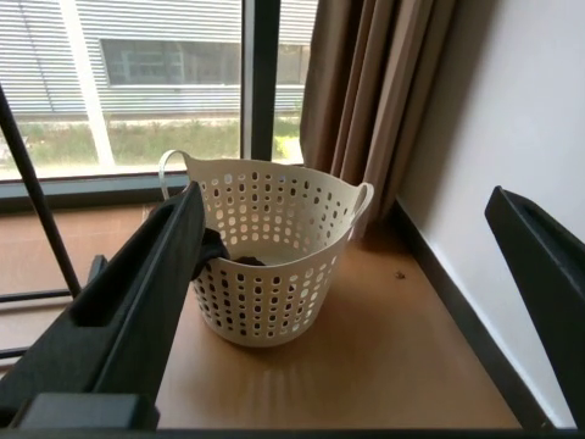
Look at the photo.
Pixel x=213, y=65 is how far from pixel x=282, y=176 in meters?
0.438 metres.

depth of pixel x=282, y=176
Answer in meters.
1.038 metres.

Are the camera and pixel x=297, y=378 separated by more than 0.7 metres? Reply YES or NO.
YES.

